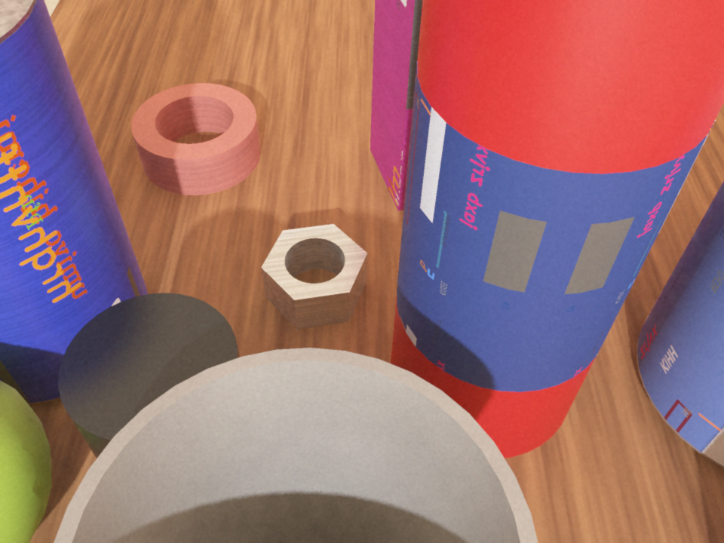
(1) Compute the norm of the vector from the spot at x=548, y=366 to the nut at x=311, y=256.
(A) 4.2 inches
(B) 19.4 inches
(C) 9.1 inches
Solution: A
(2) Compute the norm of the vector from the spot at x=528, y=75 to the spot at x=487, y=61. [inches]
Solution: 0.3 inches
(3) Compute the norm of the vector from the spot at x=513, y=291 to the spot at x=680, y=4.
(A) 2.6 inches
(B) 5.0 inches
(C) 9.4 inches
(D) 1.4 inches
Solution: A
